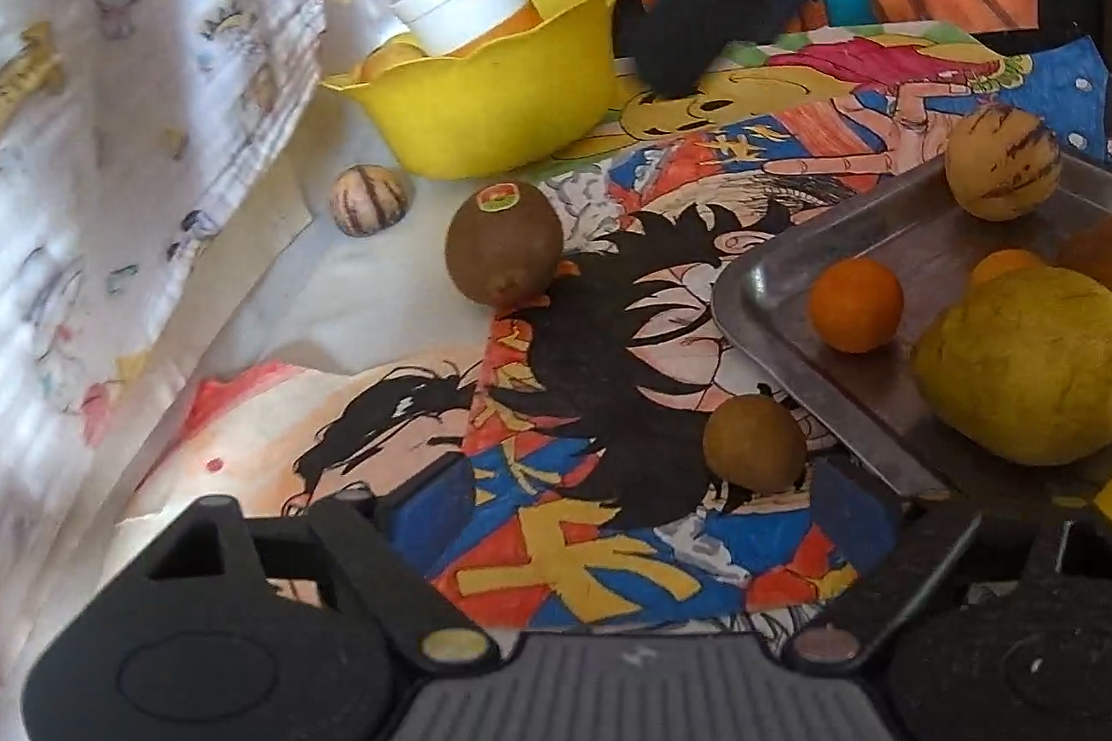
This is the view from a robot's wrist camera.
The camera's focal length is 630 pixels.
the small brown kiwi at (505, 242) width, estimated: 5.4 centimeters.
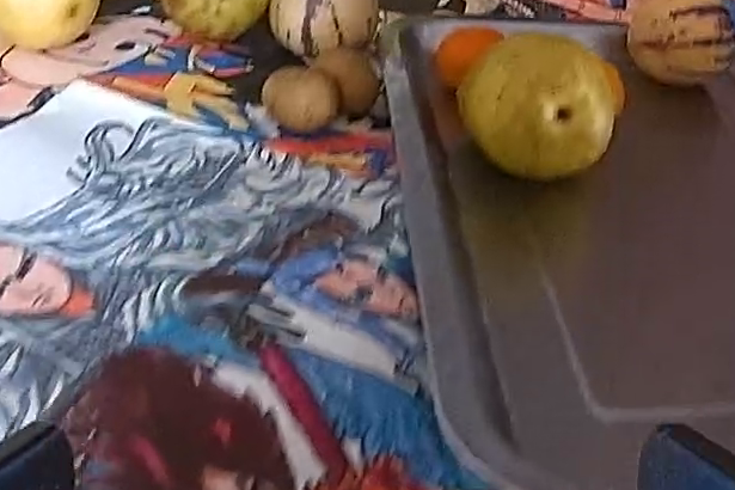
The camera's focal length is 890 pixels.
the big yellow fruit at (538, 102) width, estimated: 5.3 centimeters.
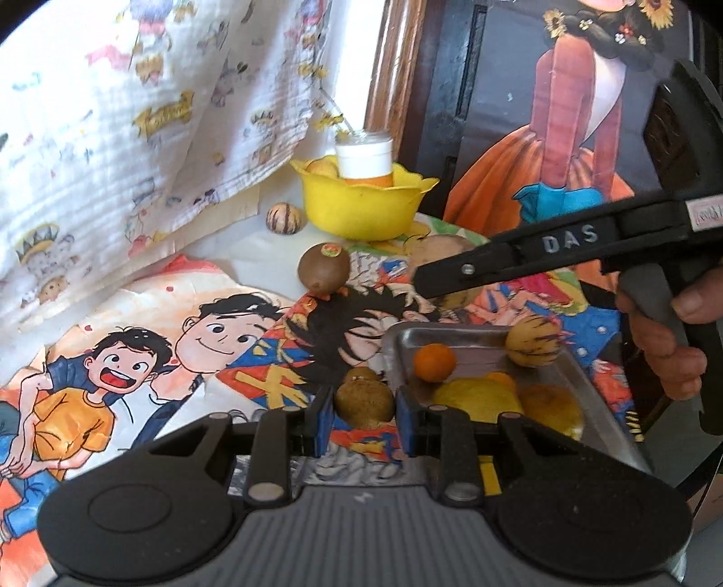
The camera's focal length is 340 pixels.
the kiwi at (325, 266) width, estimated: 5.6 centimeters.
